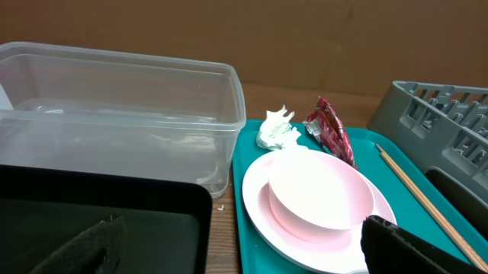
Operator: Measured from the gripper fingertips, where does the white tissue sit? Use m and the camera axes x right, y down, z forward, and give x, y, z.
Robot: (0.054, -0.037, 0.301)
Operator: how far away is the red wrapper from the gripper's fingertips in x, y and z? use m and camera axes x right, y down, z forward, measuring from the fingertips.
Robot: (0.137, -0.054, 0.330)
